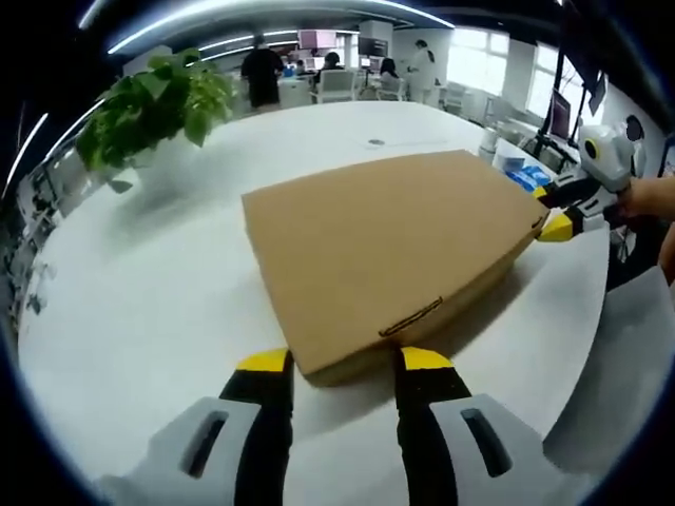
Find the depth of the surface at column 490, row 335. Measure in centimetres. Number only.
17.8
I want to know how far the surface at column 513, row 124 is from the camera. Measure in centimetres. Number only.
163.4
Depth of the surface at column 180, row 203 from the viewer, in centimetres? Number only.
33.0
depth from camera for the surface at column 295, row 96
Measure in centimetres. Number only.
233.1
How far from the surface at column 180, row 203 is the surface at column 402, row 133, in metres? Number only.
0.583
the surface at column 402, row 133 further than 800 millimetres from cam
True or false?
false
